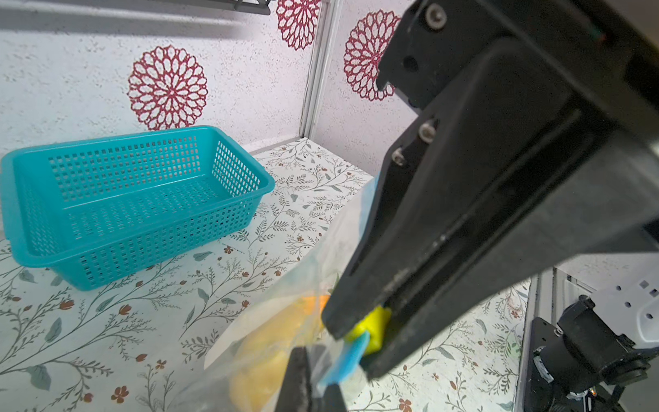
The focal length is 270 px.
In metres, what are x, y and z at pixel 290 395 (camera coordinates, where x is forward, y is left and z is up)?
(0.068, 0.010, -0.045)

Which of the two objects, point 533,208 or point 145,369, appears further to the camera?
point 145,369

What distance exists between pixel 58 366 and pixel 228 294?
8.10 inches

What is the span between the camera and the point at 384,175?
0.364ft

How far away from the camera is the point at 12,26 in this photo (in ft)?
1.09

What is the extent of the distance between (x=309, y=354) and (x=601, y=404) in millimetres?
586

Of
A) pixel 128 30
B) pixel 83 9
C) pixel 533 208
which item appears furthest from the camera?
pixel 128 30

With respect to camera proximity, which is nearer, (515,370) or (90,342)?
(90,342)

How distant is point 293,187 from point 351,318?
2.065ft

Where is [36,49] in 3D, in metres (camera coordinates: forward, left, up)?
(0.362, 0.428, 0.214)

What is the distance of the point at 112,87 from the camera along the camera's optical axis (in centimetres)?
46.1

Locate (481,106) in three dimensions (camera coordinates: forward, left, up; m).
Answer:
(0.068, -0.036, 0.022)

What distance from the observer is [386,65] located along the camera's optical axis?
0.11 m

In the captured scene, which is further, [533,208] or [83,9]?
[83,9]

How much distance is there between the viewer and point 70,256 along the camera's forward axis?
0.29 meters

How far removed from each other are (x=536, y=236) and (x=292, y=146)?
0.83 m

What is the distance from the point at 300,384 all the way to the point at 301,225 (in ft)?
1.70

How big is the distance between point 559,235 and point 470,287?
22mm

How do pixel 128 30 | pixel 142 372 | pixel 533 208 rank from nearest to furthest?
pixel 533 208, pixel 142 372, pixel 128 30

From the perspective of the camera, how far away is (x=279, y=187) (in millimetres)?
671

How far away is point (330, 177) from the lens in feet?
2.52

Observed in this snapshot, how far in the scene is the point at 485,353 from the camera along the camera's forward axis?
468 mm

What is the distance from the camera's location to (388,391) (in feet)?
1.24
